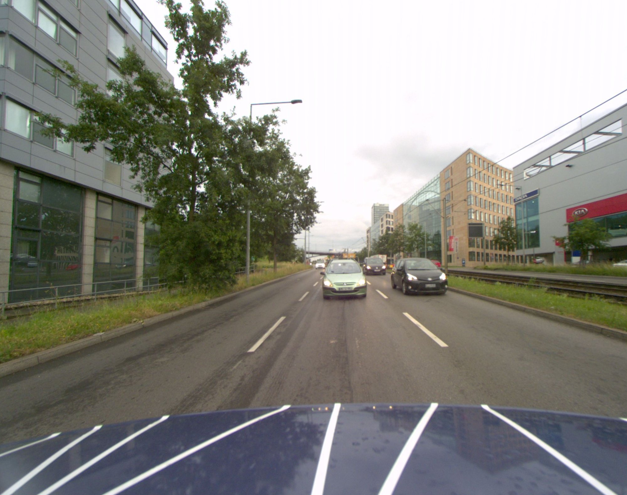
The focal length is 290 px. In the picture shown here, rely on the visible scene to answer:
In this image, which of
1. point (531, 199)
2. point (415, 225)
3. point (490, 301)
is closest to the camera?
point (490, 301)

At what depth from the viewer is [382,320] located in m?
7.34

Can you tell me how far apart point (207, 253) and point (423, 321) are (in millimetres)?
8572

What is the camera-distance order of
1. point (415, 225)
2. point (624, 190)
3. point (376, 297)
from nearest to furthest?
point (376, 297), point (624, 190), point (415, 225)

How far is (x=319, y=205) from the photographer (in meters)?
28.6

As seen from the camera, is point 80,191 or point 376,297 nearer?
point 376,297

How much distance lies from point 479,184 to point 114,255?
74620mm

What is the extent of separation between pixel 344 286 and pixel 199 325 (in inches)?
195

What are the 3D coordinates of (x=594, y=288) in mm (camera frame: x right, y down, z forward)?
(14454, 2071, 13328)

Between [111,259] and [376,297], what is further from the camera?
[111,259]

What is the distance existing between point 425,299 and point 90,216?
2344 cm

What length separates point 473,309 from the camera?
27.0 feet

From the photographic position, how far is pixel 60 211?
20091 millimetres

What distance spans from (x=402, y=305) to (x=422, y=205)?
2201cm

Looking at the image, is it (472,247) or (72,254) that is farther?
(472,247)

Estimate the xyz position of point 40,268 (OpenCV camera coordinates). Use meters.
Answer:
(-16.23, 1.32, 18.77)

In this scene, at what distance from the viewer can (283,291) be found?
15141mm

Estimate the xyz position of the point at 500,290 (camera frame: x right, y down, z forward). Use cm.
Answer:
(759, 174, 1082)

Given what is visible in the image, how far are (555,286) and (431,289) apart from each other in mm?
8789

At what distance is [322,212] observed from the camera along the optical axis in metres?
27.5

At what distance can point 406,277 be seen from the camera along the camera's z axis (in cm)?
1126

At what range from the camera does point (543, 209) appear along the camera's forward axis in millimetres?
44188

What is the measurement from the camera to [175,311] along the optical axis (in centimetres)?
907
